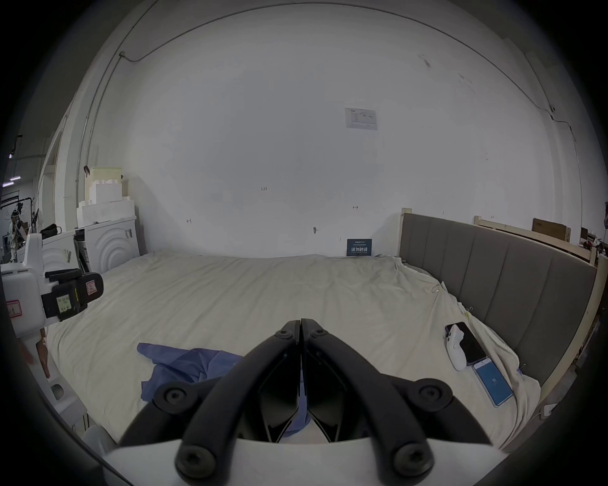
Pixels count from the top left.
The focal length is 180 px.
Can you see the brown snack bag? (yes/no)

No.

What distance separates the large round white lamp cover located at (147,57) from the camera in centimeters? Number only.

Can't see any large round white lamp cover.

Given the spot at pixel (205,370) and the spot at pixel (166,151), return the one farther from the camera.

spot at pixel (166,151)

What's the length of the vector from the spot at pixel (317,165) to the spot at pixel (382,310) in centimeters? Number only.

94.4

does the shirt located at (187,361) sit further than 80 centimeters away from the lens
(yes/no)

No.

